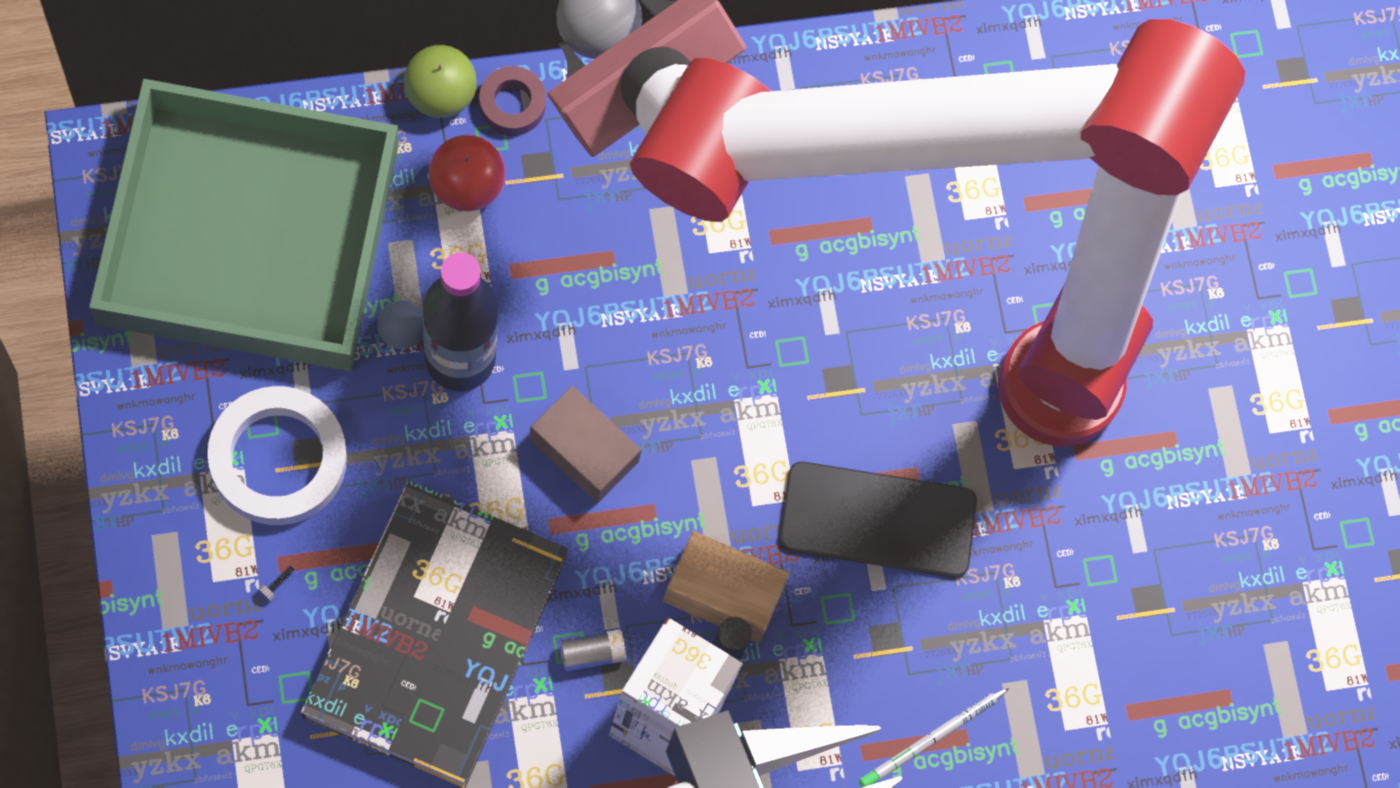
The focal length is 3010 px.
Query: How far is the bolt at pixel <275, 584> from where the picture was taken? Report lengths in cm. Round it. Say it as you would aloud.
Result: two hundred forty-six centimetres
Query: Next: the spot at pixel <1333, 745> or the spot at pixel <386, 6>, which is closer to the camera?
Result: the spot at pixel <1333, 745>
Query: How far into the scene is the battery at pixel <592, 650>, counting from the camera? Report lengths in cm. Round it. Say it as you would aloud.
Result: two hundred forty-five centimetres
